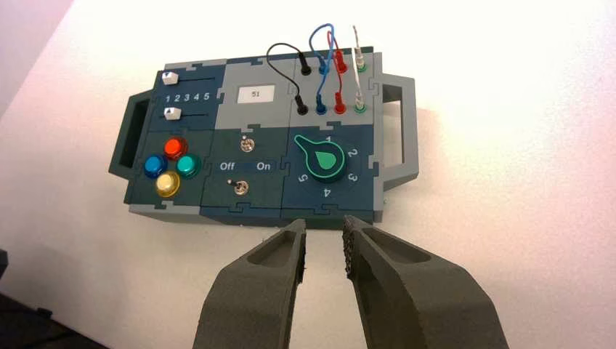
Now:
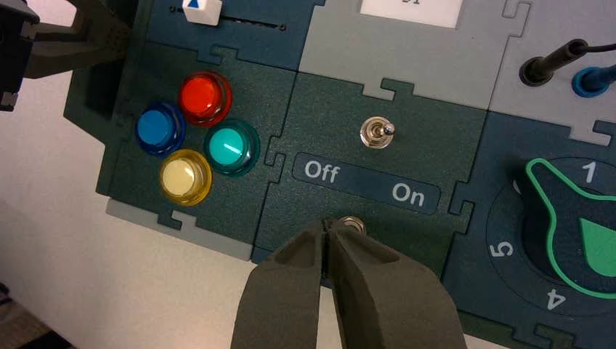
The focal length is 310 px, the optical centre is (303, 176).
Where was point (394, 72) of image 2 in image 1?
[252, 121]
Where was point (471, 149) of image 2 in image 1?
[285, 142]
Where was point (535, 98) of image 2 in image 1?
[304, 119]
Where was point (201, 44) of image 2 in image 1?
[173, 128]
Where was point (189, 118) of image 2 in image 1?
[168, 156]
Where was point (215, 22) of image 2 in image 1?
[178, 118]
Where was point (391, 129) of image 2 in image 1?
[253, 142]
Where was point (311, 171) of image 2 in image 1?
[223, 167]
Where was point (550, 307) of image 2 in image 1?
[325, 195]
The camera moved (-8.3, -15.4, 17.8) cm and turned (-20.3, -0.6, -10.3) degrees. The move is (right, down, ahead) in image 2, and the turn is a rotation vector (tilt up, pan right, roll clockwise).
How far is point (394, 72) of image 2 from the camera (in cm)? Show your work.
Same point in image 1: (252, 121)
Lens distortion: small
Without the rotation = (252, 121) rotated by (20.3, 0.6, 10.3) degrees = (271, -15)
Parallax in x = 271 − 394 = -123 px
Pixels from centre = 271 − 303 = -32 px
Depth = (focal length × move right − pixels from centre × move ahead) / parallax = (310 × (-8.3) − (-32) × 17.8) / (-123) = (-2573 − (-569.6)) / (-123) = -2003.4 / (-123) = 16.3 cm
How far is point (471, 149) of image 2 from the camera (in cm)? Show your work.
Same point in image 1: (285, 142)
Lens distortion: small
Without the rotation = (285, 142) rotated by (20.3, 0.6, 10.3) degrees = (304, 19)
Parallax in x = 304 − 471 = -167 px
Pixels from centre = 304 − 303 = 1 px
Depth = (focal length × move right − pixels from centre × move ahead) / parallax = (310 × (-8.3) − 1 × 17.8) / (-167) = (-2573 − 17.8) / (-167) = -2590.8 / (-167) = 15.5 cm
